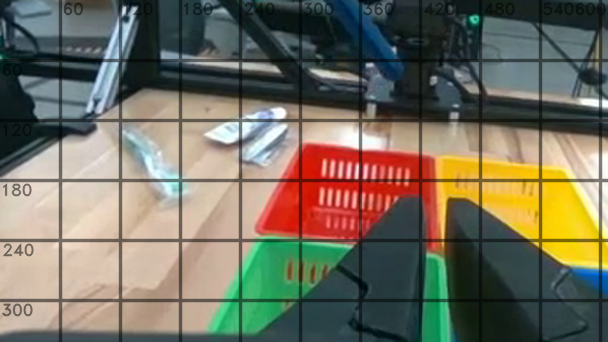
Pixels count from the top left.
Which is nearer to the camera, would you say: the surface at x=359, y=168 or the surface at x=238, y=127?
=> surface at x=359, y=168
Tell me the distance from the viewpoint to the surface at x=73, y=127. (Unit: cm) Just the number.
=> 64.4
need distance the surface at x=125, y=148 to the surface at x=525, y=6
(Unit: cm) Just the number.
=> 77.2
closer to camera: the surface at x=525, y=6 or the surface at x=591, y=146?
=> surface at x=591, y=146
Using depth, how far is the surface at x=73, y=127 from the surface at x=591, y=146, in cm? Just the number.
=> 59.1
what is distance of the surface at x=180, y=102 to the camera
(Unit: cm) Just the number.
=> 75.6
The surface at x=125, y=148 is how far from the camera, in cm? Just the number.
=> 61.6
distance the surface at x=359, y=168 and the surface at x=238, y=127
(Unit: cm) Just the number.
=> 22.3
